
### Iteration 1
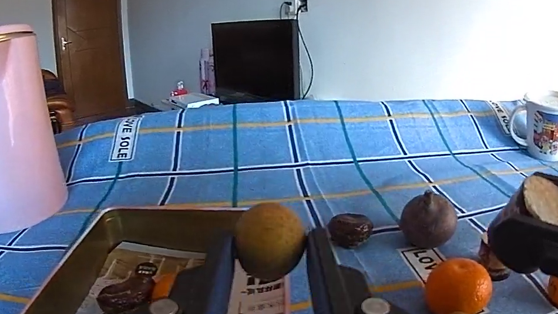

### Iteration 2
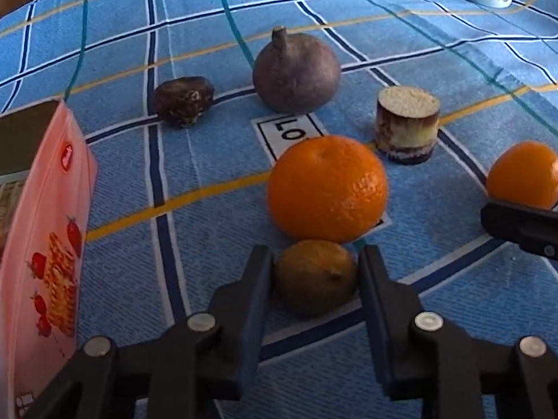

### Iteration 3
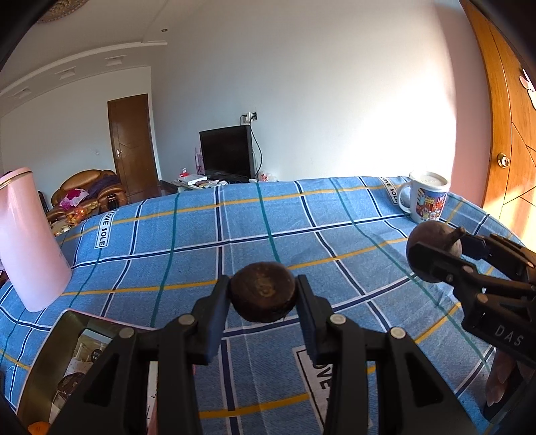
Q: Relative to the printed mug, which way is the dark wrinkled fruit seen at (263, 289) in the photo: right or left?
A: Left
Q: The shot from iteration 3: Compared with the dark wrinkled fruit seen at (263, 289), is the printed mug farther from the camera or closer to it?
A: Farther
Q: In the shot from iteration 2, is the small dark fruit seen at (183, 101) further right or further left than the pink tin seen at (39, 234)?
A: Right
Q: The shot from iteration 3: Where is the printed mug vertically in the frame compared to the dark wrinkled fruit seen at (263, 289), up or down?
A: Up
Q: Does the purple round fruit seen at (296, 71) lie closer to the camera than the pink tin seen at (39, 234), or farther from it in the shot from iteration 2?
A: Farther
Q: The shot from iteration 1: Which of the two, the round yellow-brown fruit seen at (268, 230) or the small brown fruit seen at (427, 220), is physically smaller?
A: The round yellow-brown fruit
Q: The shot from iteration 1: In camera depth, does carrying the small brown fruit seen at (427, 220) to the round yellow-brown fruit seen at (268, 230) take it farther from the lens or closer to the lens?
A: Closer
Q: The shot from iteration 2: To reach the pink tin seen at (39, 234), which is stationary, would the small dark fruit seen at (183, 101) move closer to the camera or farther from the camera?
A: Closer
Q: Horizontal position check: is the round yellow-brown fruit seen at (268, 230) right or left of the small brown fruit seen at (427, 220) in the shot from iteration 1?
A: Left
